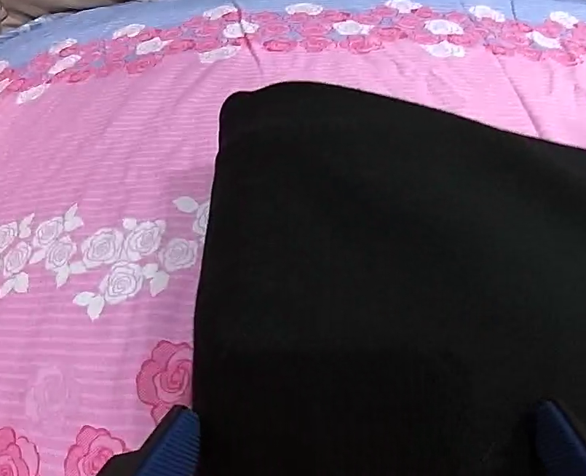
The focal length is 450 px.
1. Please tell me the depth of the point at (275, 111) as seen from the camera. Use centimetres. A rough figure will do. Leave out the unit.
19
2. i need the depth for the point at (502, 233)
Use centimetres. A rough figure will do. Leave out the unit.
14
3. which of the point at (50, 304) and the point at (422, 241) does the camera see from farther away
point at (50, 304)
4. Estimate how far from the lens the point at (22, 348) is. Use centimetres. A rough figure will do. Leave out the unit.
19
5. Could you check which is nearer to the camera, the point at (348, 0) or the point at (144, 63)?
point at (144, 63)
